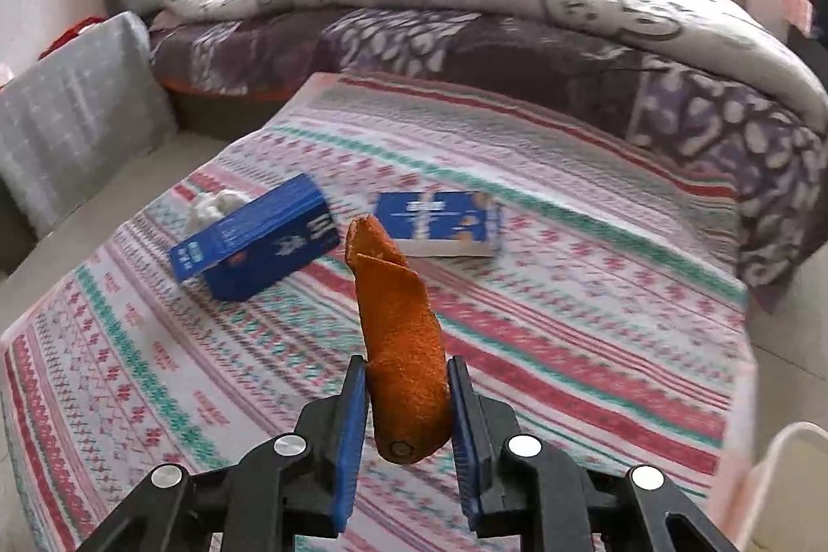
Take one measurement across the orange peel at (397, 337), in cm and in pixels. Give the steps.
Real size ~ 2.3 cm
Edges: (364, 343), (441, 331)
Apparent size = sqrt((441 - 364)**2 + (343 - 331)**2) = 78 px
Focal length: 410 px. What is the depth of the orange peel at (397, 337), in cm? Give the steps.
Distance = focal length * real size / apparent size = 410 * 2.3 / 78 = 12.1 cm
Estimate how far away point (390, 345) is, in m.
0.12
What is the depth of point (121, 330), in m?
0.30
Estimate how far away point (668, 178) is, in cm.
38.1
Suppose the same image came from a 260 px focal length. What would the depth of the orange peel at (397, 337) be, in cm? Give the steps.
Distance = focal length * real size / apparent size = 260 * 2.3 / 78 = 7.7 cm
